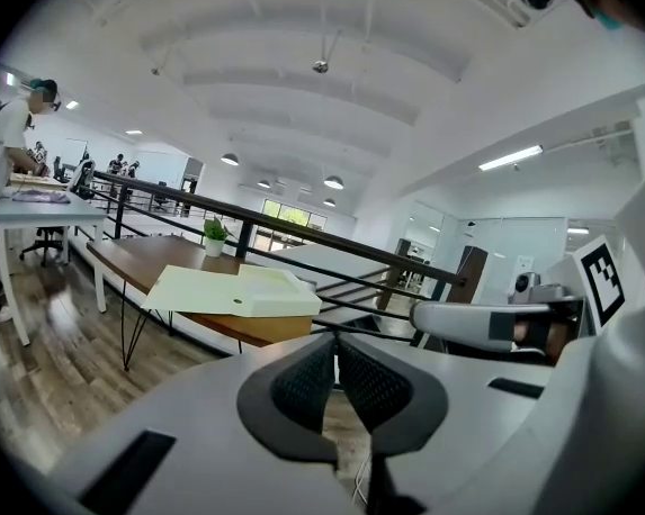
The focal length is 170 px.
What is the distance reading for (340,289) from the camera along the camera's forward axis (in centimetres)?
254.0

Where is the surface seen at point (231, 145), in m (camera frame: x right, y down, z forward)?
(-2.973, -3.552, 4.537)

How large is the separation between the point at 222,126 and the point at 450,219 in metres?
6.767

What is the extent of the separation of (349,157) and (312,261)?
11.452 ft

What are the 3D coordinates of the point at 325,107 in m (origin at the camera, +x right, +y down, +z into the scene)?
(0.020, -3.088, 2.799)

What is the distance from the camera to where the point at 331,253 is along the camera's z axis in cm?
246.0

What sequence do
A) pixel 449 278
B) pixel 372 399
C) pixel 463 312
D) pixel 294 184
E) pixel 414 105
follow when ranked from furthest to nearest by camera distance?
pixel 294 184, pixel 414 105, pixel 449 278, pixel 463 312, pixel 372 399

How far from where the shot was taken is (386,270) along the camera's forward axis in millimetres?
2599

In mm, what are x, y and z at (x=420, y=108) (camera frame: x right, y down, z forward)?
(1686, -2649, 2115)

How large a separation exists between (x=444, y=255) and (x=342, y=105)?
159.04 inches

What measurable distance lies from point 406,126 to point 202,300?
13.324 ft

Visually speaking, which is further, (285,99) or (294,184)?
(294,184)

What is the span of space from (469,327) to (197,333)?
1.552 meters

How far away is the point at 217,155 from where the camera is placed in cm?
441.7

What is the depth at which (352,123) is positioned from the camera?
3.048 m

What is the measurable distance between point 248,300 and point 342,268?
6.636 ft

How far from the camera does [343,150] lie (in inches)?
158.36

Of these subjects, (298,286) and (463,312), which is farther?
(298,286)

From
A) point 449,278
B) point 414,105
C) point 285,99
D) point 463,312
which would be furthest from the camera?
point 285,99

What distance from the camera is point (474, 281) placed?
1.046 metres

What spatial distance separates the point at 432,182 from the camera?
6.721 feet

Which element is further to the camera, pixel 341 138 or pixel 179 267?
pixel 341 138

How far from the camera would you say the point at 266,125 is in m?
3.695
